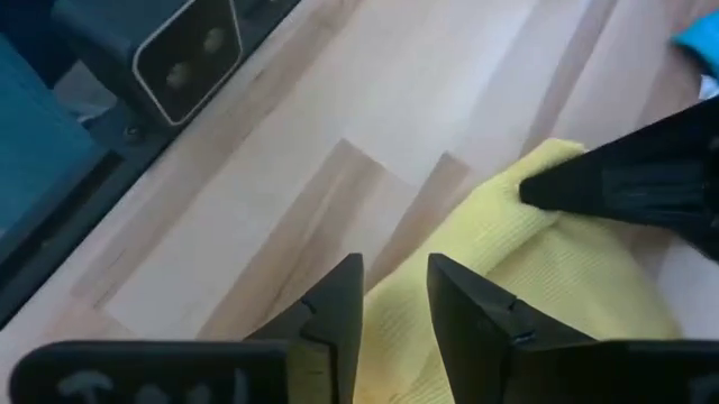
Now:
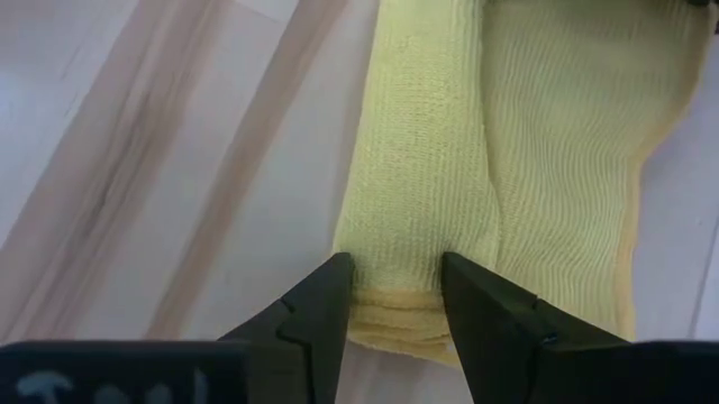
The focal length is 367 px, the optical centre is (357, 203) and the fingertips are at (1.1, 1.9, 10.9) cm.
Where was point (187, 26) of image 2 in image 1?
[352, 184]
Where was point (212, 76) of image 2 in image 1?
[363, 224]
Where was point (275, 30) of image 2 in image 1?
[410, 194]
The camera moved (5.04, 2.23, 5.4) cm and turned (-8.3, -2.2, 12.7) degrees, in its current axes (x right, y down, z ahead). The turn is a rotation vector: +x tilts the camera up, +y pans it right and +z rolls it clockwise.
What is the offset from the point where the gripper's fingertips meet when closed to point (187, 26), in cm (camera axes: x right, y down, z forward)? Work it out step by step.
Same point in image 1: (352, 184)
Lens distortion: small
With the camera's turn undone = (352, 184) rotated by (8.3, 2.2, -12.7) degrees = (356, 130)
Disparity in x = 356 - 187 = 169 px
Pixels from centre = 356 - 357 = -1 px
Depth = (focal length * move right - pixels from centre * move ahead) / disparity = (367 * 5.04 - (-1) * 5.4) / 169 = (1849.68 - (-5.4)) / 169 = 1855.08 / 169 = 11.0 cm
Right of the camera = (x - centre x) * depth / focal length = (187 - 357) * 11.0 / 367 = -5.1 cm
Down from the camera = (y - centre y) * depth / focal length = (26 - 203) * 11.0 / 367 = -5.3 cm
Offset = (right, down, depth) - fingertips = (-5.1, -5.3, 11.0) - (1.1, 1.9, 10.9) = (-6.2, -7.2, 0.1) cm
Would the fingertips close on that exact spot? no
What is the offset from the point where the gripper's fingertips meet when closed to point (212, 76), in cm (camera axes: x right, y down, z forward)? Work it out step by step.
Same point in image 1: (363, 224)
Lens distortion: small
With the camera's turn undone = (363, 224) rotated by (8.3, 2.2, -12.7) degrees = (376, 168)
Disparity in x = 376 - 212 = 164 px
Pixels from centre = 376 - 357 = 19 px
Depth = (focal length * move right - pixels from centre * move ahead) / disparity = (367 * 5.04 - 19 * 5.4) / 164 = (1849.68 - 102.6) / 164 = 1747.08 / 164 = 10.7 cm
Right of the camera = (x - centre x) * depth / focal length = (212 - 357) * 10.7 / 367 = -4.2 cm
Down from the camera = (y - centre y) * depth / focal length = (76 - 203) * 10.7 / 367 = -3.7 cm
Offset = (right, down, depth) - fingertips = (-4.2, -3.7, 10.7) - (1.1, 1.9, 10.9) = (-5.3, -5.6, -0.2) cm
Would the fingertips close on that exact spot? no
